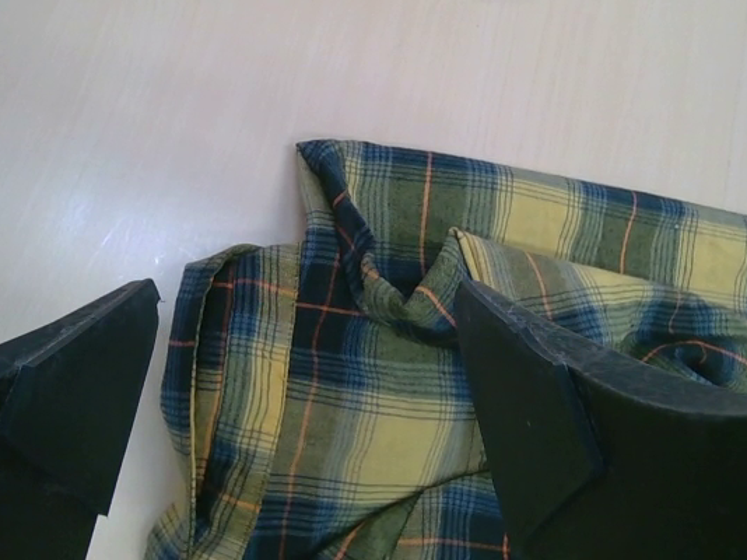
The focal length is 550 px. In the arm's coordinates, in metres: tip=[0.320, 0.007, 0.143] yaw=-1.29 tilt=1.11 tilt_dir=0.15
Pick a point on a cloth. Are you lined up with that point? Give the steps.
Cloth: pixel (351, 366)
Spot straight below the gripper: (257, 312)
Offset right in the picture ~ 0.047 m
Offset up in the picture ~ -0.025 m
Picture right, in the arm's axes = (cos(yaw), sin(yaw)) = (cos(-1.29), sin(-1.29)) = (0.277, -0.961)
Picture up, in the arm's axes = (-sin(yaw), cos(yaw)) = (0.961, 0.277)
Move = offset right * picture right + offset up * picture up = 0.047 * (0.277, -0.961) + (-0.025) * (0.961, 0.277) = (-0.011, -0.052) m
Target = tip + move = (0.320, 0.007) + (-0.011, -0.052) = (0.309, -0.045) m
Distance to move = sqrt((-0.011)**2 + (-0.052)**2) = 0.053 m
Lined up (within 0.02 m)? 0.053 >= 0.02, so no
